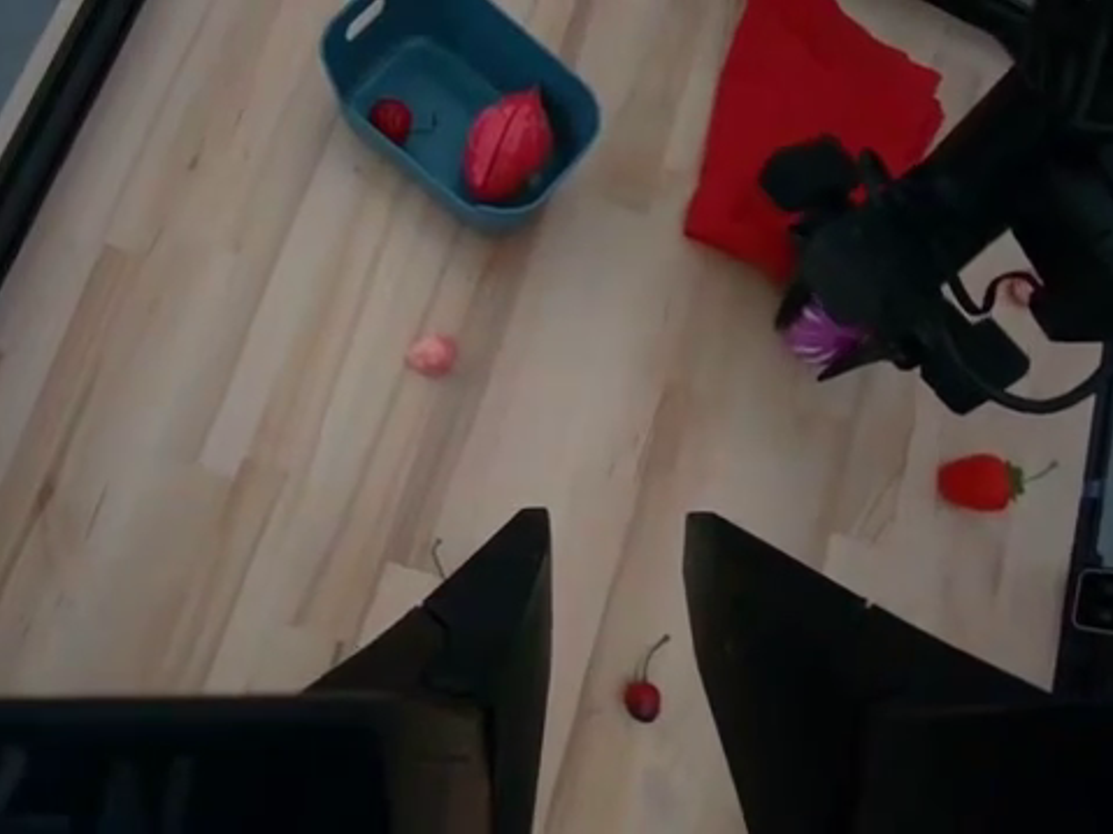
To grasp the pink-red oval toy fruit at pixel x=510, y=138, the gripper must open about 6 centimetres.
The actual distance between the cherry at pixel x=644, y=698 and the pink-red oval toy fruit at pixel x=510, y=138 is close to 34 centimetres.
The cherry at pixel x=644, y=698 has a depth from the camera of 45 centimetres.
